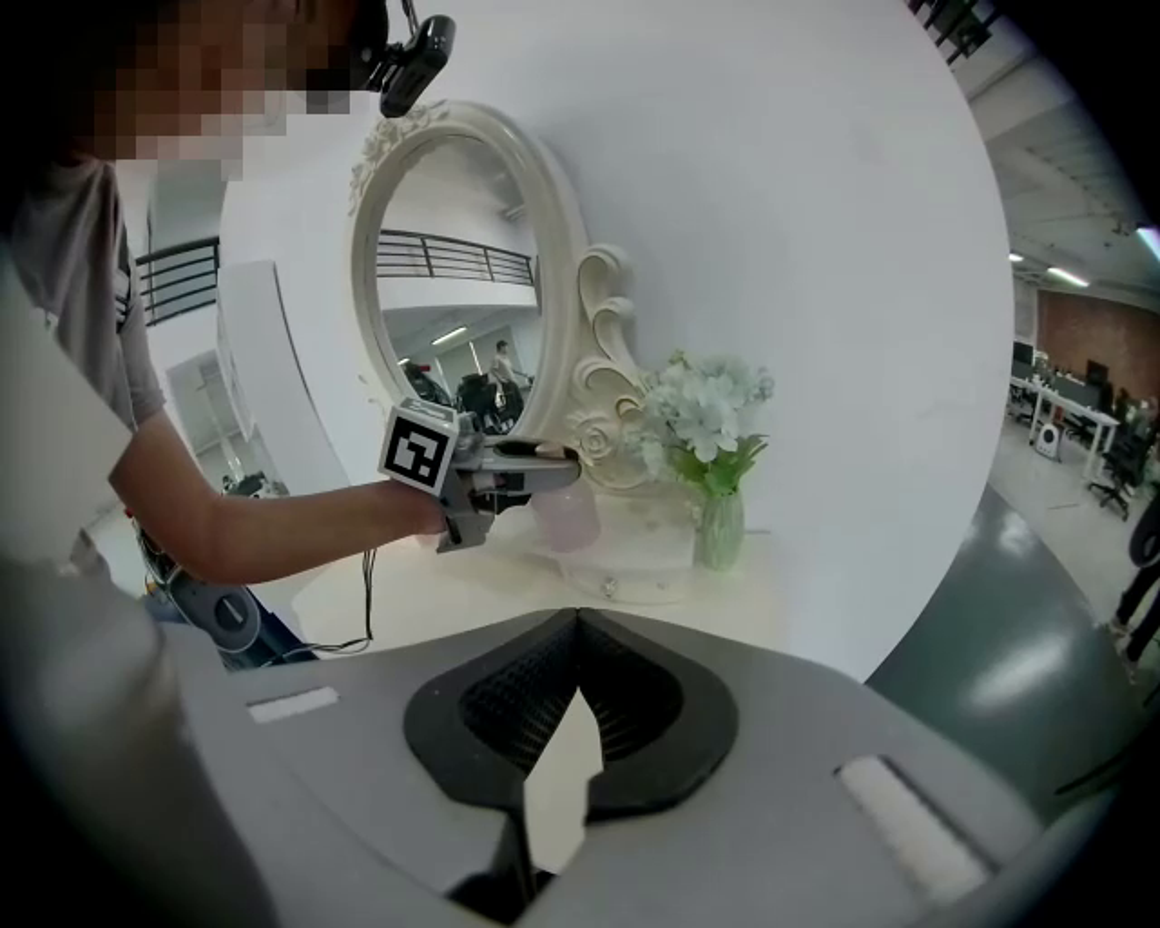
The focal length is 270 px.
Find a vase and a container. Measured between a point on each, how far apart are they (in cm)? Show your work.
Vase: pixel (720, 528), depth ≈ 30.9 cm
Container: pixel (568, 517), depth ≈ 29.4 cm
Offset across the image ≈ 18.5 cm
Depth offset = 30.9 - 29.4 = 1.5 cm
Total distance = sqrt(offset across the image^2 + depth offset^2) = sqrt(18.5^2 + 1.5^2) = 18.6 cm
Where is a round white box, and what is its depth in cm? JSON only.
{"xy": [638, 553], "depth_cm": 32.5}
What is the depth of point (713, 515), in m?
0.30
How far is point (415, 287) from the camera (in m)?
2.96
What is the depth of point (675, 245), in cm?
25.1
